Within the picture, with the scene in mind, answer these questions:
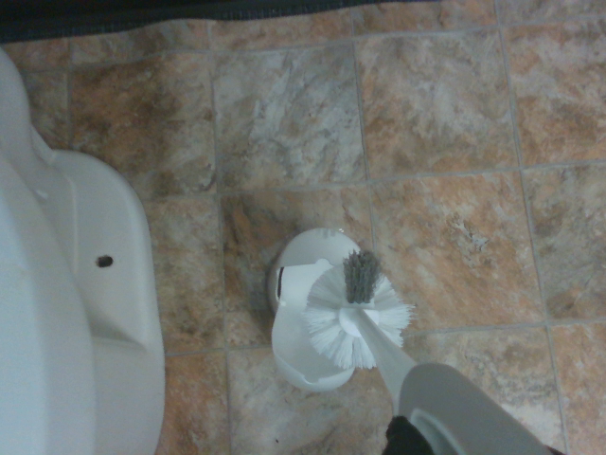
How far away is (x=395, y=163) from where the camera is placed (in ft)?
2.389

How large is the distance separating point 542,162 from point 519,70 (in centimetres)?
13.1

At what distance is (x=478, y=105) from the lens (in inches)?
29.30

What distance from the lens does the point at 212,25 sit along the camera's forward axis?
0.787m

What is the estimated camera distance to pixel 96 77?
0.772 metres

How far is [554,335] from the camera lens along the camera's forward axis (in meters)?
0.679

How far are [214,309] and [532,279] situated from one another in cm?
38.2

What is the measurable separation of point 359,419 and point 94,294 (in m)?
0.342

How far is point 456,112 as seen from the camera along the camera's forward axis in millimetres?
740

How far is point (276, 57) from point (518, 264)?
406 mm

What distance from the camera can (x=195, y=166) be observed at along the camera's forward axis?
73.8 cm

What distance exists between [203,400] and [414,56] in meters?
0.509

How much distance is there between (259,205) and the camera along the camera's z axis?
2.365 feet

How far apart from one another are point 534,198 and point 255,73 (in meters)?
0.385

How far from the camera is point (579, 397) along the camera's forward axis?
0.660m

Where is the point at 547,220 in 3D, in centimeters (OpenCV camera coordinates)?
(29.5, 0.0, 70.1)

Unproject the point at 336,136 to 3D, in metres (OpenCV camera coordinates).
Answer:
(0.042, -0.107, 0.739)

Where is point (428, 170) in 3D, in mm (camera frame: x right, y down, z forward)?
(157, -63, 724)
